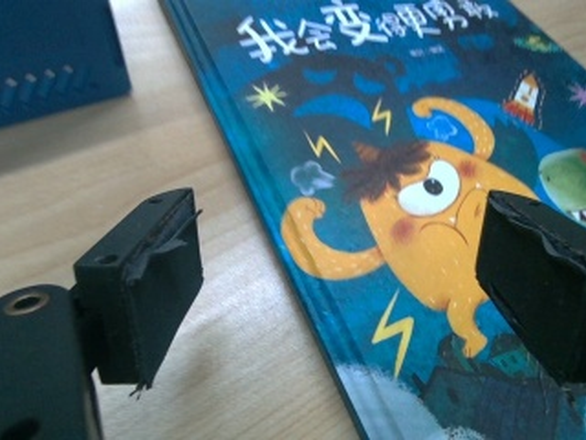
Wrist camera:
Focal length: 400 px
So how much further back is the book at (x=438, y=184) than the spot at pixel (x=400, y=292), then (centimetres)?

2.6 centimeters.

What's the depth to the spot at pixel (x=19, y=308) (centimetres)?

6.8 centimeters.

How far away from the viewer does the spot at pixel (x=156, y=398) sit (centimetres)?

11.9 centimeters.

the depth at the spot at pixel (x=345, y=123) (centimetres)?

17.8 centimeters.

